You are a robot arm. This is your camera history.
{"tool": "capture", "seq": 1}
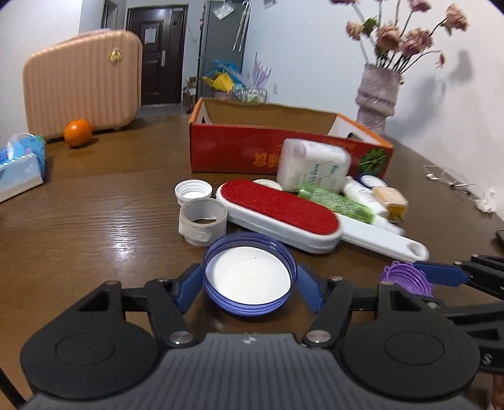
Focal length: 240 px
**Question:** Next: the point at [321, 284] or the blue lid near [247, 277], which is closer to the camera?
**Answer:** When the point at [321, 284] and the blue lid near [247, 277] are compared by distance to the camera, the closer is the point at [321, 284].

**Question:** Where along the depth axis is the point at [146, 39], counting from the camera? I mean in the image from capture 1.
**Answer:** The distance between the lens and the point at [146, 39] is 3285 millimetres.

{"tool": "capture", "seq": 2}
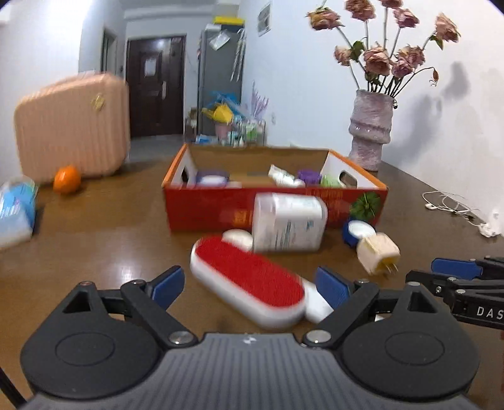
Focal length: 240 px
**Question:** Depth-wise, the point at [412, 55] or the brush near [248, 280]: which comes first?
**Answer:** Between the point at [412, 55] and the brush near [248, 280], the lens is nearest to the brush near [248, 280].

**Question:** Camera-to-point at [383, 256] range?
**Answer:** The point at [383, 256] has a depth from the camera of 241 millimetres.

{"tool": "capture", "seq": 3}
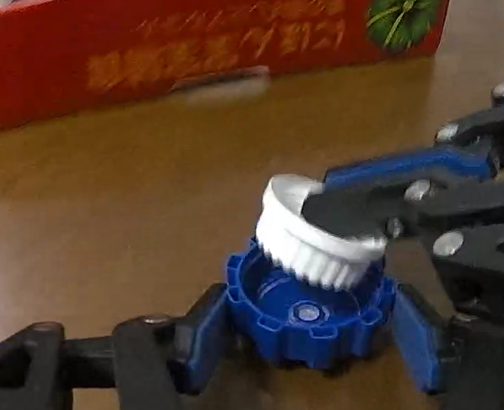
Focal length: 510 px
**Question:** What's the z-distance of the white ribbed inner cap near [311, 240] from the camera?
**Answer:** The depth of the white ribbed inner cap near [311, 240] is 144 millimetres.

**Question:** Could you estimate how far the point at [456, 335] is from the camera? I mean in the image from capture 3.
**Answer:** The depth of the point at [456, 335] is 99 millimetres.

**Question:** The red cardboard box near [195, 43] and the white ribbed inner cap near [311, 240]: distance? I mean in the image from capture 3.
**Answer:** The straight-line distance between the red cardboard box near [195, 43] and the white ribbed inner cap near [311, 240] is 166 millimetres.

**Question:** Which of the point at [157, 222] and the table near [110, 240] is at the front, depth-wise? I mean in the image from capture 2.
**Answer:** Weighing the point at [157, 222] against the table near [110, 240] for camera distance, the nearer is the table near [110, 240].

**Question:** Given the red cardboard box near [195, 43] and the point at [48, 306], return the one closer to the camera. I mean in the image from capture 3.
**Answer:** Depth-wise, of the red cardboard box near [195, 43] and the point at [48, 306], the nearer is the point at [48, 306].

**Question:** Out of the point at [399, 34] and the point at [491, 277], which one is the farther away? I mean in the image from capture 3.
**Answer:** Between the point at [399, 34] and the point at [491, 277], the greater distance from the camera belongs to the point at [399, 34].

